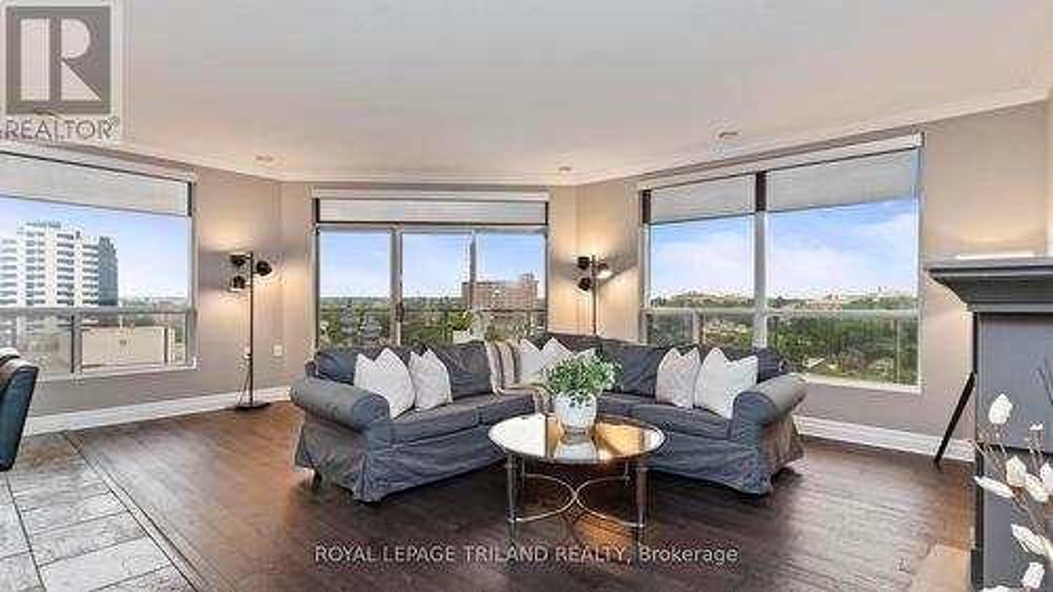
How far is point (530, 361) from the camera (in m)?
4.473
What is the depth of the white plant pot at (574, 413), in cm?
292.4
